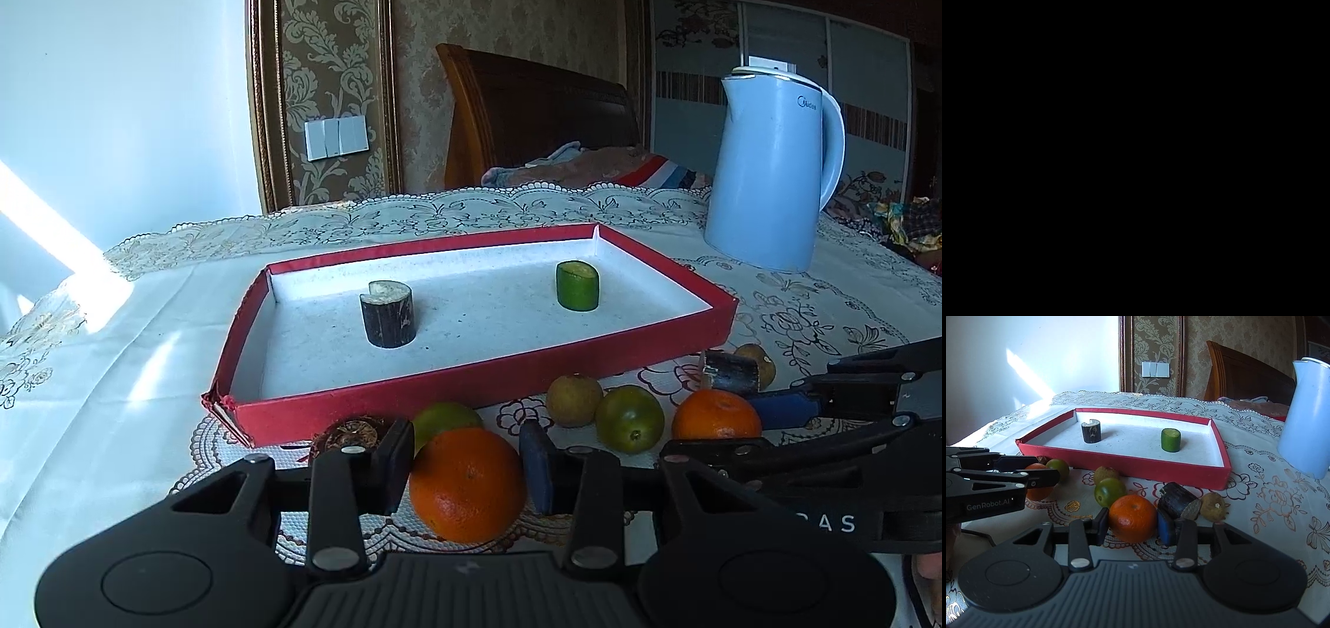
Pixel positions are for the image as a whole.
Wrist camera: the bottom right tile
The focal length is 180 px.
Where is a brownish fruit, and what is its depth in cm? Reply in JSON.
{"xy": [1105, 474], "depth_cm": 20.0}
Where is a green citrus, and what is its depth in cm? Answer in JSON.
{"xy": [1109, 491], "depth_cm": 17.4}
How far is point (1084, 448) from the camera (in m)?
0.295
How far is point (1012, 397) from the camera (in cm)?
78.0
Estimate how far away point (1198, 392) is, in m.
1.123
